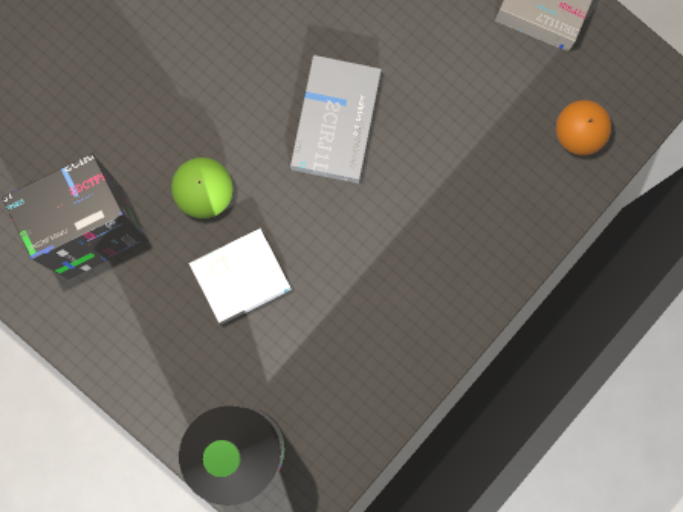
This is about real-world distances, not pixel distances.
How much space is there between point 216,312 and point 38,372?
0.740 m

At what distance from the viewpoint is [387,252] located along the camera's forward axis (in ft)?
4.263

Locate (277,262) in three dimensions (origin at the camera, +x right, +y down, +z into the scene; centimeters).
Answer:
(-6.9, 0.7, 126.7)

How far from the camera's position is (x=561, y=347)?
130.4 centimetres

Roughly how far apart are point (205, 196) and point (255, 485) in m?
0.354

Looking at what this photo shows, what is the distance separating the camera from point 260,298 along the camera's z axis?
1260 millimetres

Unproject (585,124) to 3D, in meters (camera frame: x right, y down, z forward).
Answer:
(0.265, -0.143, 1.266)

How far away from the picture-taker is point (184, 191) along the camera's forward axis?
124.7 centimetres

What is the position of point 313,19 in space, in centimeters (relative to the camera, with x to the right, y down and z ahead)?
(-3.1, -26.8, 133.4)

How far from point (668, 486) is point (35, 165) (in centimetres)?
115.3

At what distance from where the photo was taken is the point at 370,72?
1301 millimetres

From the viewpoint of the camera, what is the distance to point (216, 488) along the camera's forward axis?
3.293 ft

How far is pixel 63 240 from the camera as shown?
3.695 feet

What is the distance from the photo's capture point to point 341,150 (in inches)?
50.72

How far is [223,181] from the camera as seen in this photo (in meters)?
1.255
